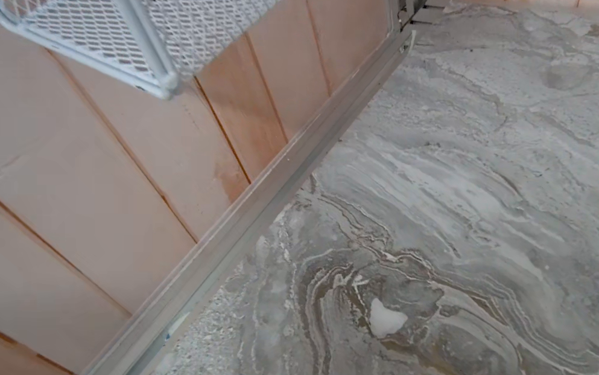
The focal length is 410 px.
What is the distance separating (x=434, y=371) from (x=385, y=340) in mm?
29

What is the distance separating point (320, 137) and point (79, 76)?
0.159m

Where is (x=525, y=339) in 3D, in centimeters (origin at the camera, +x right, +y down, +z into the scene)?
(10.9, 6.9, 17.8)

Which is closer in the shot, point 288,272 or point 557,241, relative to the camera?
point 557,241

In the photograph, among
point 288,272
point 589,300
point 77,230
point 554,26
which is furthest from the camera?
point 554,26

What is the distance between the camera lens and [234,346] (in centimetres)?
22.7

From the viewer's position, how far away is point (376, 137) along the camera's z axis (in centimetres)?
30.3

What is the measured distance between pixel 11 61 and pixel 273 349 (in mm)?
195

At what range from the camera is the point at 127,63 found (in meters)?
0.150

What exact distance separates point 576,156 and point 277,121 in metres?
0.227

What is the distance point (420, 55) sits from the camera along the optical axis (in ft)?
1.166

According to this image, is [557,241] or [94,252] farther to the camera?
[94,252]

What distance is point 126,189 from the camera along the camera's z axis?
290mm

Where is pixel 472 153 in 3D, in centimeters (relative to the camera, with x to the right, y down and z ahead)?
(11.8, -2.1, 26.4)

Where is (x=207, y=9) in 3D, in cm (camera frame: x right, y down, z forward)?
(-3.0, -5.5, 14.7)

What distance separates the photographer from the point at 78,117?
262 millimetres

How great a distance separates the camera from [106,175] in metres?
0.280

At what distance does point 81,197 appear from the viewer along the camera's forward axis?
0.273 metres

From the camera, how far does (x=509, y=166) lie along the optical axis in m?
0.247

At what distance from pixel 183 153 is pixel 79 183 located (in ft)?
0.221

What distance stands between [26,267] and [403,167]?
0.785 feet

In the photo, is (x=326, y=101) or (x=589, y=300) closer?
(x=589, y=300)

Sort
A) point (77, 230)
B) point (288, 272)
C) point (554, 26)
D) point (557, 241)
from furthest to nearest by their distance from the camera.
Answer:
point (554, 26)
point (77, 230)
point (288, 272)
point (557, 241)
